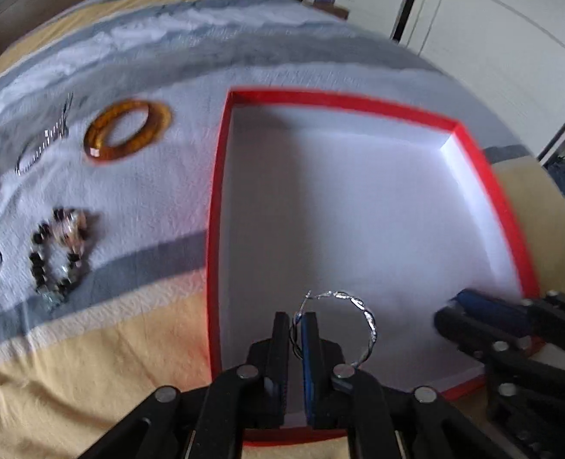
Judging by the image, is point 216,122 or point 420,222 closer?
point 420,222

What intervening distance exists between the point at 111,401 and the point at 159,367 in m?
0.036

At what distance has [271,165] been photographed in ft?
0.589

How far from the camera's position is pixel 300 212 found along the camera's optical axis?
0.536 ft

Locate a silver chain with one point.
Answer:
[47,142]

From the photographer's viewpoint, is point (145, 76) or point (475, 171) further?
point (145, 76)

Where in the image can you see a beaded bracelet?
(58,258)

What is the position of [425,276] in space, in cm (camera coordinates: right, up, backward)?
(9.0, -2.9, -14.9)

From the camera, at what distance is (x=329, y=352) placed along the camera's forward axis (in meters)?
0.088

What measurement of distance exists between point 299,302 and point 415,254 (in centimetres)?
8.4

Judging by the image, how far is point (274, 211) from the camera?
0.529 ft

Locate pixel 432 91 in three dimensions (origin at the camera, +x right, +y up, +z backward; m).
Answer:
(0.205, 0.199, -0.291)

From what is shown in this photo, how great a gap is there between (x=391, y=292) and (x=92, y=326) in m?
0.173

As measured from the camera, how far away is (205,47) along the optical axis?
0.295 m

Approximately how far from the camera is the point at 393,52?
37.6 centimetres

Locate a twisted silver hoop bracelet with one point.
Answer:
(353, 325)

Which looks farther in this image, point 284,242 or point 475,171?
point 475,171

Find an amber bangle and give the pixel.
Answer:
(127, 130)

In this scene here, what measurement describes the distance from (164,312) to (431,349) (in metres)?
0.151

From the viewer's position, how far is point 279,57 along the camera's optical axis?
278 mm

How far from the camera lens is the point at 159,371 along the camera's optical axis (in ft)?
0.347
